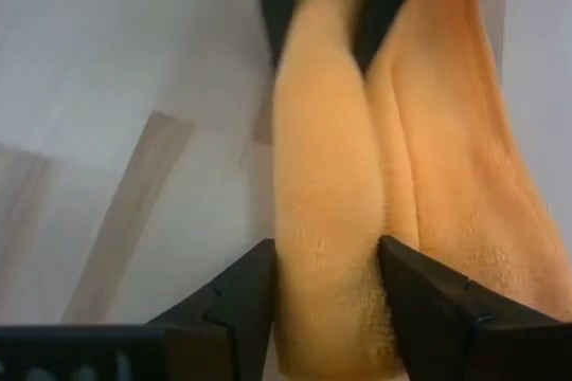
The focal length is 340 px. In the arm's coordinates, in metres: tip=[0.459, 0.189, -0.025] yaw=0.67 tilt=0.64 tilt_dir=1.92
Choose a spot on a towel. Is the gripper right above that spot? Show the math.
Towel: at (399, 165)
Spot straight below the gripper: (324, 249)
Gap right in the picture ≈ 0.027 m
Gap up in the picture ≈ 0.029 m
Picture right, in the arm's axes = (cos(yaw), sin(yaw)) = (cos(0.67), sin(0.67)) = (0.784, 0.621)
Picture up, in the arm's axes = (-sin(yaw), cos(yaw)) = (-0.621, 0.784)
Move = gap right × picture right + gap up × picture up = 0.027 × (0.784, 0.621) + 0.029 × (-0.621, 0.784) = (0.003, 0.040) m
Goal = tip + move = (0.459, 0.189) + (0.003, 0.040) = (0.462, 0.229) m
Length of the move = √(0.003² + 0.040²) = 0.040 m
Lined up (within 0.02 m)? 0.040 ≥ 0.02, so no
